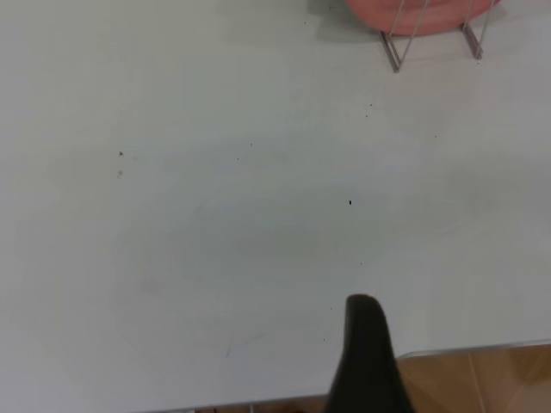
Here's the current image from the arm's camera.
When you look at this picture and think about how far things are from the camera, which would you say is nearer, point <274, 40> or point <265, 203>?
(A) point <265, 203>
(B) point <274, 40>
A

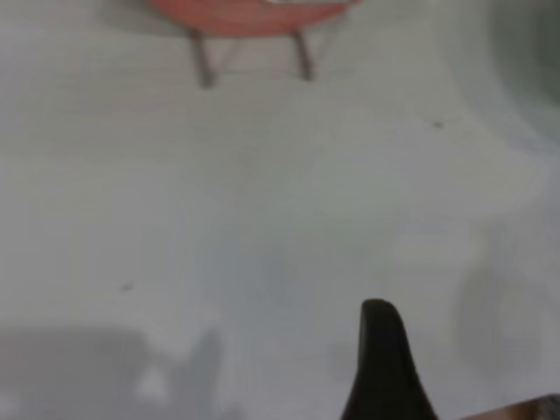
When you look at this picture and think about how far things are from the camera, which would you say is nearer, point <217, 227> or point <355, 40>?
(A) point <355, 40>
(B) point <217, 227>
B

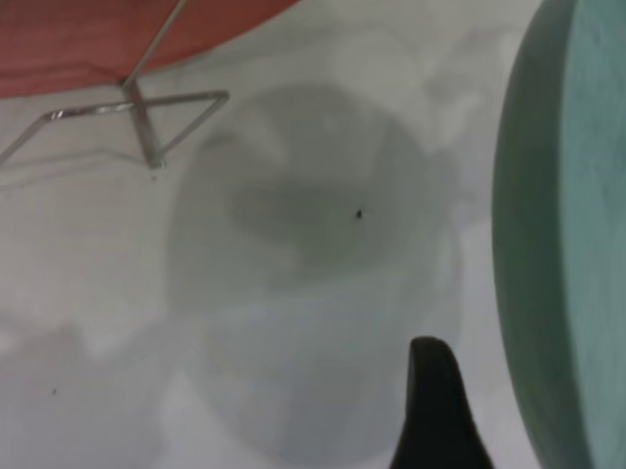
When you look at this picture and think about how far things are from the camera, which would you say is nearer, point <554, 174> or point <101, 456>?
(A) point <101, 456>
(B) point <554, 174>
B

